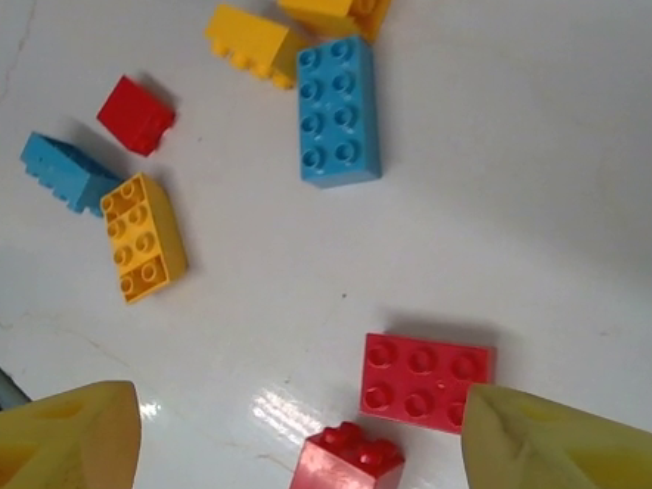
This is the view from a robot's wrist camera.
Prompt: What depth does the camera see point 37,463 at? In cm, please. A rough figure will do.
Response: Maybe 7 centimeters.

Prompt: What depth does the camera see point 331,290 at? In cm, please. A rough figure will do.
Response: Maybe 27 centimeters.

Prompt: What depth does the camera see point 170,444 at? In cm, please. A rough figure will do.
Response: Maybe 30 centimeters.

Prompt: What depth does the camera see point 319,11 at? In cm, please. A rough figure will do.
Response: Maybe 25 centimeters.

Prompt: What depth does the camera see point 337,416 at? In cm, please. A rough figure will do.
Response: Maybe 26 centimeters.

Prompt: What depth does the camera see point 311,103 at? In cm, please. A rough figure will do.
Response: Maybe 26 centimeters.

